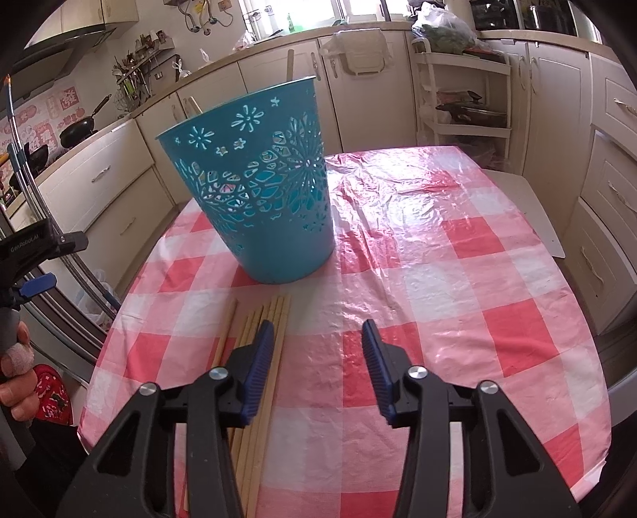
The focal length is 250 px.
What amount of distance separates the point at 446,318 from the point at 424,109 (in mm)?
916

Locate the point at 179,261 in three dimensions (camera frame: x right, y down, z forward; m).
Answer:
(-0.183, -0.008, 0.287)

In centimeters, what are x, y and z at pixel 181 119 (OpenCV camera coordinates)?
(-71.9, -77.3, 96.3)

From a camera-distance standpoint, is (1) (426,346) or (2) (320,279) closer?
(1) (426,346)

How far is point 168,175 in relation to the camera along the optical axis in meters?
1.22

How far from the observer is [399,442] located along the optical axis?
0.11m

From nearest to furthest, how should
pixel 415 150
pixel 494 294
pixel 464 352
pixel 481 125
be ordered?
pixel 464 352 < pixel 494 294 < pixel 415 150 < pixel 481 125

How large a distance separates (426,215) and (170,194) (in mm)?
1583

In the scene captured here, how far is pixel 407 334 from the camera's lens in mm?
161

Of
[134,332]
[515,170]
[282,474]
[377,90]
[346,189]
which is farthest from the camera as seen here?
[377,90]

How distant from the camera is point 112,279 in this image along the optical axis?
91.0cm

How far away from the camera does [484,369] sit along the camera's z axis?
0.408 feet

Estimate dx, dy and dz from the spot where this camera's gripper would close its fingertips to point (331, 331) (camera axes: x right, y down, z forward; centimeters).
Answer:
(0.9, 1.1, 4.9)

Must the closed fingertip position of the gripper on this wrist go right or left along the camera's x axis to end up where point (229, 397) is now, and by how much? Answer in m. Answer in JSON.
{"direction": "left", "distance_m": 0.031}

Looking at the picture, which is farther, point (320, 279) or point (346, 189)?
point (346, 189)

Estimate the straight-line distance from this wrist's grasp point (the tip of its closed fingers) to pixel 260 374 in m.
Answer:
0.05

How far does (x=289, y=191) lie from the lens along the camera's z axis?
0.527 feet

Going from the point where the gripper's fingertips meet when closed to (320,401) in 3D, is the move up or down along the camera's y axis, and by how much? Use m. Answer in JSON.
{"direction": "down", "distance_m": 0.050}

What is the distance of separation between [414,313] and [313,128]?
0.15 m

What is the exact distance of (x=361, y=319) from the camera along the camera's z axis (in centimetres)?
18.0

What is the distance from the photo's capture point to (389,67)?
744 mm

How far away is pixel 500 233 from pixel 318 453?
0.25m

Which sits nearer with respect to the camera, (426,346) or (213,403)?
(213,403)

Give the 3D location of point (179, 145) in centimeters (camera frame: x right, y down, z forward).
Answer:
(-8.6, -7.5, 12.0)

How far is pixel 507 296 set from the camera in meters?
0.15

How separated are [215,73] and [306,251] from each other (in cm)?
117.3

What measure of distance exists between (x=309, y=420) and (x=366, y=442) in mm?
39
